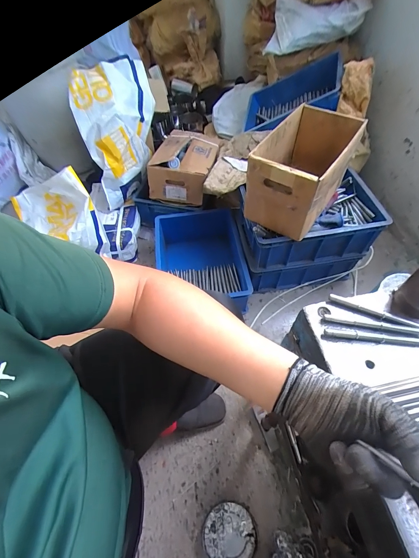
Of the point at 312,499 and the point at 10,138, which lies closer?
the point at 312,499

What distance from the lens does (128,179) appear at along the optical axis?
1.07 meters

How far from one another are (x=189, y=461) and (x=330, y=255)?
73.2 centimetres

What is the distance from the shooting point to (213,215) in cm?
101.8

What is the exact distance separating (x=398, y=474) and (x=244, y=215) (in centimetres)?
68.2

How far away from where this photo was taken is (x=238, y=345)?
0.32m

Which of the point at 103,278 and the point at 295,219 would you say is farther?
the point at 295,219

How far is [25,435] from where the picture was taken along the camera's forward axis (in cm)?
25.3

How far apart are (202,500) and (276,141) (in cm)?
96.0

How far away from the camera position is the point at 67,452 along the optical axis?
290mm

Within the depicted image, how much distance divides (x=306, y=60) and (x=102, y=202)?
3.379 ft

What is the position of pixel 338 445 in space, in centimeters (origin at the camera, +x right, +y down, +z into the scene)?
(11.9, 15.3, 24.9)

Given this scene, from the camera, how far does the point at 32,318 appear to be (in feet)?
0.82

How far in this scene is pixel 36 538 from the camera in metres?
0.24

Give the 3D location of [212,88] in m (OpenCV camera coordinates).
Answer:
(0.018, -1.085, 1.545)

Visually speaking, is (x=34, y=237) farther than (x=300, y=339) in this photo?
No

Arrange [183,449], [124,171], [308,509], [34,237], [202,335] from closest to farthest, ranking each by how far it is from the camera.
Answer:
[34,237]
[202,335]
[308,509]
[183,449]
[124,171]

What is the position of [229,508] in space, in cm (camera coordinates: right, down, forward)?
(4.9, 55.9, 66.0)

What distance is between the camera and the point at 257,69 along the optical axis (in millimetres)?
1415

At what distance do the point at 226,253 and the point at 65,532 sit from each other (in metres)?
0.92

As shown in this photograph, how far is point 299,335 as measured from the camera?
1.658 ft

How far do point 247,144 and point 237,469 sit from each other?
43.73 inches

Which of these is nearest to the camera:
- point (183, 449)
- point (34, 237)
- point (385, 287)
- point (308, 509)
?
point (34, 237)
